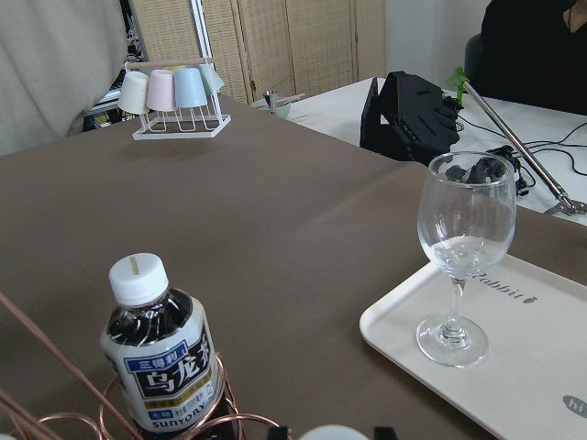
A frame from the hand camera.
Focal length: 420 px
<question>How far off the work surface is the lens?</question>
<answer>roughly 35.9 cm</answer>
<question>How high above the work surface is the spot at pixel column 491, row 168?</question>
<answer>roughly 19.1 cm</answer>
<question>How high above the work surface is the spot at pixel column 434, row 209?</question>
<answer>roughly 17.1 cm</answer>
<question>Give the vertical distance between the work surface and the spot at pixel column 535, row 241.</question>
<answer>roughly 0.0 cm</answer>
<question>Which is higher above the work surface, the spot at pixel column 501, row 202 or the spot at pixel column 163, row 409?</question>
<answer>the spot at pixel column 501, row 202</answer>
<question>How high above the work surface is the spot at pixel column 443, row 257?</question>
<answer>roughly 13.0 cm</answer>
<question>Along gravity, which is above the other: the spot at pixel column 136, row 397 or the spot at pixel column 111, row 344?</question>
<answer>the spot at pixel column 111, row 344</answer>
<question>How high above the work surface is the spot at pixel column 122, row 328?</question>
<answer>roughly 18.7 cm</answer>
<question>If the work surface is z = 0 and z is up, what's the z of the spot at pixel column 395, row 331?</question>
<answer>roughly 0.0 cm</answer>
